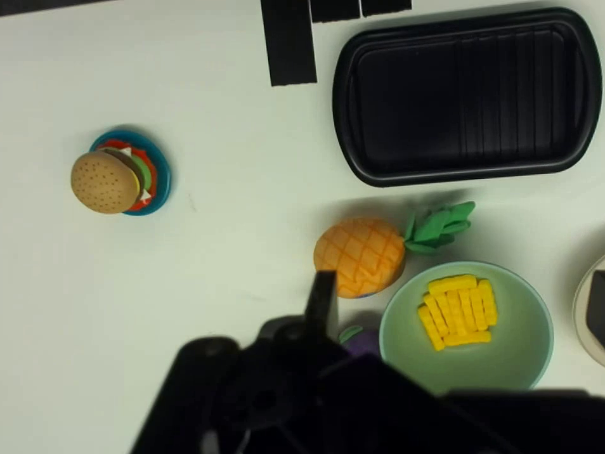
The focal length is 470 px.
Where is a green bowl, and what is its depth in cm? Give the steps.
Position in the image: (501, 365)
Edge pixels: (380, 332), (550, 321)
Size in pixels = √((550 - 380)² + (332 - 321)²) = 170 px
Real size ≈ 16.7 cm
Distance = focal length · real size / size in pixels = 470 · 16.7 / 170 = 46.2 cm
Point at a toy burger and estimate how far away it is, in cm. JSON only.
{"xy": [121, 173], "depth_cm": 47.2}
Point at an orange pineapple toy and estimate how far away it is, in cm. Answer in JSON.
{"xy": [360, 246], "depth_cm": 45.9}
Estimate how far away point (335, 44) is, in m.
0.476
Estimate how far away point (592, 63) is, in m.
0.432
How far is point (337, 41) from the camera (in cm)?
47.6
